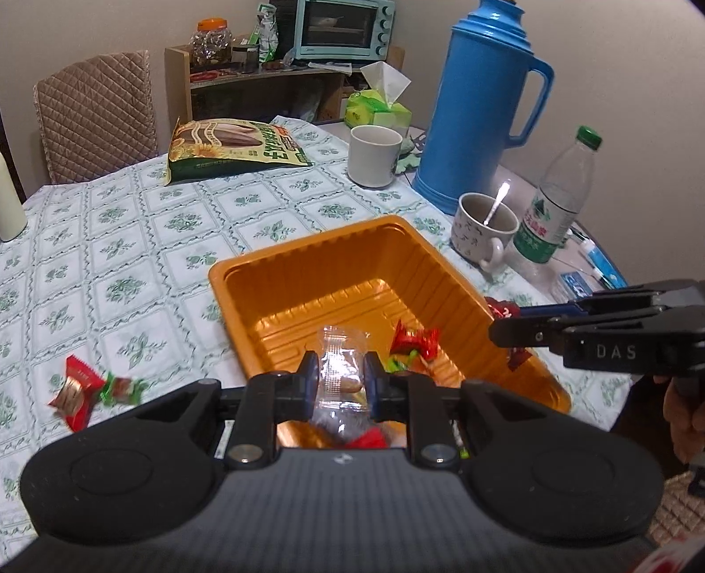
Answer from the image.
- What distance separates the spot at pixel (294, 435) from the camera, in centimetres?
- About 18.7 cm.
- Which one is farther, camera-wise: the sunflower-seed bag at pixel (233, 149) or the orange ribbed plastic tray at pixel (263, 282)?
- The sunflower-seed bag.
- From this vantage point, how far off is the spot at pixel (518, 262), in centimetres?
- About 40.9 cm.
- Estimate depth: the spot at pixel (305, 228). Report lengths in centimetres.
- About 42.0 cm.
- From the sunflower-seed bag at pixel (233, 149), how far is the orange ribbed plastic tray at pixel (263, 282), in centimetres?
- About 31.3 cm.
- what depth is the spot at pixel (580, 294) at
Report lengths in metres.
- About 0.370 m.
